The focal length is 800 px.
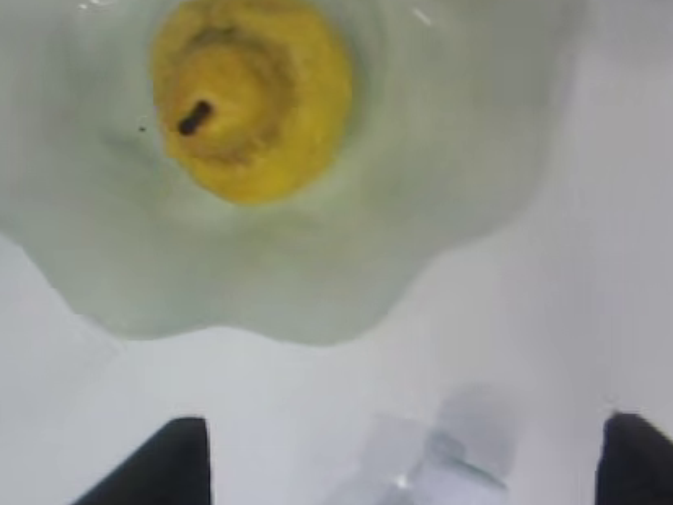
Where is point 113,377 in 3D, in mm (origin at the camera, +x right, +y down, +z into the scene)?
(-85, 48, 314)

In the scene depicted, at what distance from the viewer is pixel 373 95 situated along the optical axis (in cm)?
31.1

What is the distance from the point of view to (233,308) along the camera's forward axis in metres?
0.312

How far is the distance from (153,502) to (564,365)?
0.766ft

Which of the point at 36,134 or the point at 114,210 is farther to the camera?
the point at 114,210

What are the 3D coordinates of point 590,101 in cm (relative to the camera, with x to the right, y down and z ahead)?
(9.8, -5.8, 30.6)

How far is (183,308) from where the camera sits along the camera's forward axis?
313 millimetres

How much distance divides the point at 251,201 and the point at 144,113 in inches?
2.73

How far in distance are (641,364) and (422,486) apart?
9.8cm

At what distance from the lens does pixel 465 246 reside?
0.307 m

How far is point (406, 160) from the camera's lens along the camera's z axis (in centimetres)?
30.9

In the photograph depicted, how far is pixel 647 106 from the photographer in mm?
304

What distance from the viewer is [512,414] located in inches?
11.92

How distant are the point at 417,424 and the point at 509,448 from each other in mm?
36

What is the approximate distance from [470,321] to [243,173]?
0.107 metres

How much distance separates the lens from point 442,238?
12.11 inches

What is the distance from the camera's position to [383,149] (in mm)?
310

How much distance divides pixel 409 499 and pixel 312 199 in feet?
0.382

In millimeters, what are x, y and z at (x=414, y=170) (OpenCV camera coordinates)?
(30, -32, 309)
